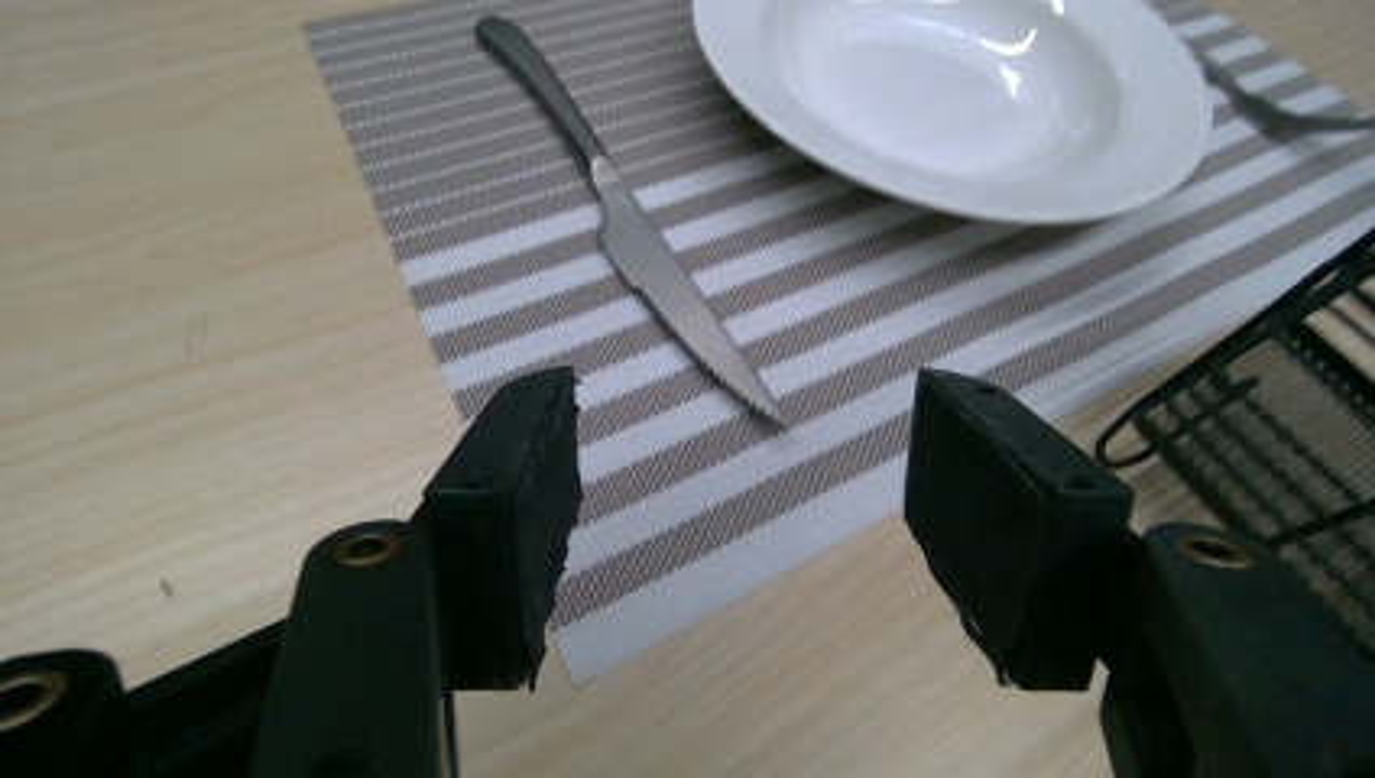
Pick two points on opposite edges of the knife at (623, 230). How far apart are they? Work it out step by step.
Real size: about 2.1 cm
Edge pixels: (601, 245), (647, 214)
Size in the image = sqrt((647 - 601)^2 + (245 - 214)^2) = 55 px
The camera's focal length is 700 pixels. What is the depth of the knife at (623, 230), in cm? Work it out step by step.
Depth = focal length * real size / size in the image = 700 * 2.1 / 55 = 26.7 cm
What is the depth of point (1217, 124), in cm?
33.5
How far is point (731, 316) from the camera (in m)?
0.24
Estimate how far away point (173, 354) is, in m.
0.21
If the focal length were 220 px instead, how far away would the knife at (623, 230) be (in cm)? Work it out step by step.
Depth = focal length * real size / size in the image = 220 * 2.1 / 55 = 8.4 cm
